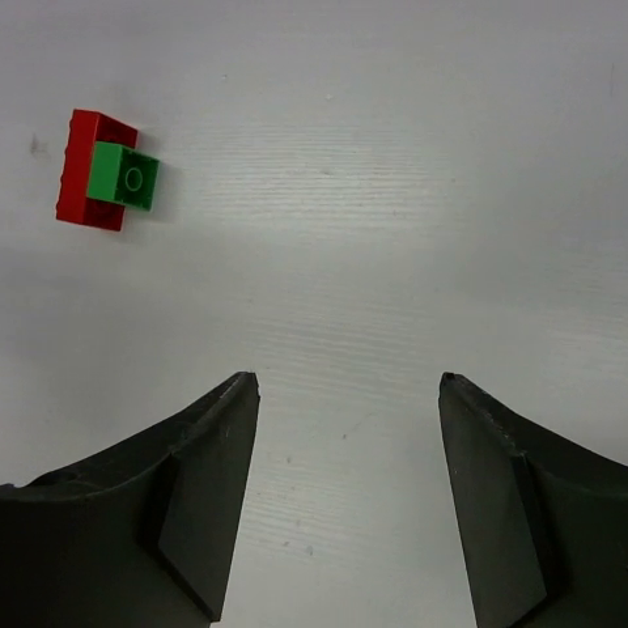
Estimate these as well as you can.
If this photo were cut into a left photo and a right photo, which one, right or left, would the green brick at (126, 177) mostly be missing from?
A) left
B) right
B
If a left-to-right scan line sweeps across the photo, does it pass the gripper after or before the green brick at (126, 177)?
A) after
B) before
A
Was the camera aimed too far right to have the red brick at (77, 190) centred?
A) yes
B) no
A
